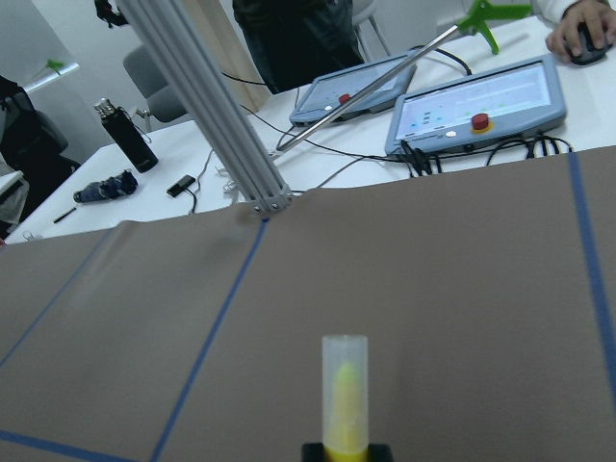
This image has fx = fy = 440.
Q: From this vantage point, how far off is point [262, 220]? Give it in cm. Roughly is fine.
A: around 67 centimetres
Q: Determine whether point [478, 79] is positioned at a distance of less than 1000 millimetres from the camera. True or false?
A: true
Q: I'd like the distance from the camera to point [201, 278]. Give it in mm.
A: around 629 millimetres
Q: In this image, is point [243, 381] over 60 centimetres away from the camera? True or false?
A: false
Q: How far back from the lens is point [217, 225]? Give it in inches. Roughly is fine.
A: around 28 inches
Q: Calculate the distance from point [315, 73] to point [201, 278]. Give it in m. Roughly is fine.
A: around 1.11 metres
